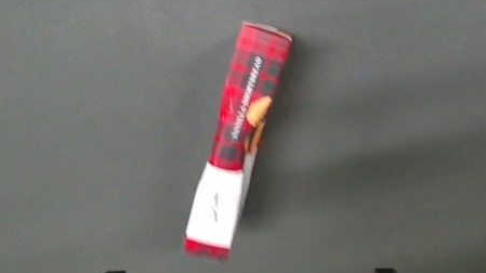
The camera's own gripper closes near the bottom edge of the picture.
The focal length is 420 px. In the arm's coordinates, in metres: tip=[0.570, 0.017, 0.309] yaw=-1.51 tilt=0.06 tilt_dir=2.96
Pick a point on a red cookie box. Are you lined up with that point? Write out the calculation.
Red cookie box: at (238, 142)
Going straight down, the gripper lands at: (270, 124)
Error right in the picture ≈ -0.023 m
Error up in the picture ≈ 0.006 m, ignoring height (the point only appears below the landing spot because of the viewpoint)
Picture right, in the arm's axes = (cos(yaw), sin(yaw)) = (cos(-1.51), sin(-1.51)) = (0.061, -0.998)
Picture up, in the arm's axes = (-sin(yaw), cos(yaw)) = (0.998, 0.061)
Move = error right × picture right + error up × picture up = -0.023 × (0.061, -0.998) + 0.006 × (0.998, 0.061) = (0.005, 0.023) m
Goal = tip + move = (0.570, 0.017) + (0.005, 0.023) = (0.575, 0.040) m
Length of the move = √(0.005² + 0.023²) = 0.024 m
Lined up (within 0.02 m)? 0.024 ≥ 0.02, so no
